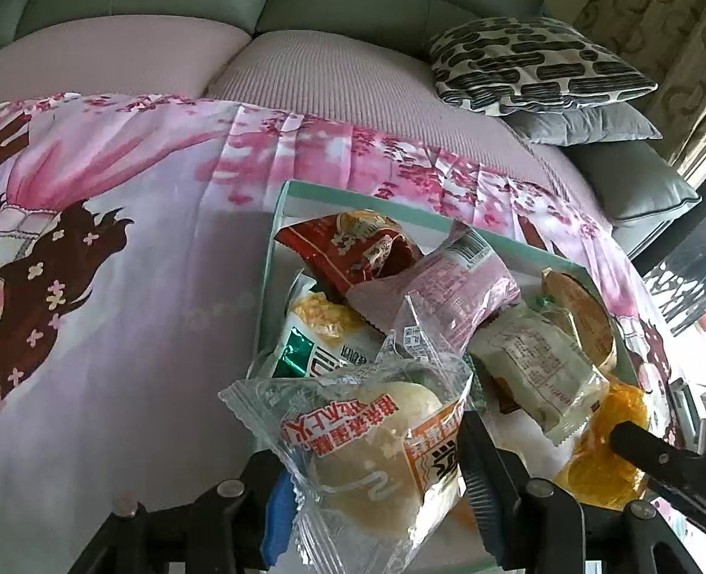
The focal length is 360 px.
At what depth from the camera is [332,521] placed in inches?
3.75

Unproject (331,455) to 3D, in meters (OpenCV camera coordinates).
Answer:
(-0.007, 0.048, 0.097)

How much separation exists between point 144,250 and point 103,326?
0.06 metres

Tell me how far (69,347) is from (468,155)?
0.48m

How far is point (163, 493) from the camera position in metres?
0.12

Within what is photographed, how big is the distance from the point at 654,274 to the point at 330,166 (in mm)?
1525

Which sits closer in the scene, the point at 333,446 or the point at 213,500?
the point at 213,500

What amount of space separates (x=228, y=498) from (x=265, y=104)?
0.43m

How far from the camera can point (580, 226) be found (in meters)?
0.46

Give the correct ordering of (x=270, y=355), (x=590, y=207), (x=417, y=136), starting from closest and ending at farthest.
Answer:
(x=270, y=355) → (x=417, y=136) → (x=590, y=207)

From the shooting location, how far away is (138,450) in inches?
5.11

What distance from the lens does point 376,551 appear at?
0.09 meters

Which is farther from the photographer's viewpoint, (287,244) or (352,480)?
(287,244)

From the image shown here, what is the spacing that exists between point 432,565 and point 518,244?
0.25 m

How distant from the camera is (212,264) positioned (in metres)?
0.21

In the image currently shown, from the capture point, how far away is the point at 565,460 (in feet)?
0.63

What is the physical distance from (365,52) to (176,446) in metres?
0.76

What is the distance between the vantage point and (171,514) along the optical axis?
6.8 centimetres

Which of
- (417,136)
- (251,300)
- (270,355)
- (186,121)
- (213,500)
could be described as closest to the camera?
(213,500)

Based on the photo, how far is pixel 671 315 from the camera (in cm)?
111.2

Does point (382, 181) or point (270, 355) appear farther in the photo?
point (382, 181)

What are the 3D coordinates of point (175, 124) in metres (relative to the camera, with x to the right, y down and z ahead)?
(-0.165, -0.154, 0.285)

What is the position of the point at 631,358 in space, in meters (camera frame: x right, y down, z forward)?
(0.292, 0.067, 0.293)
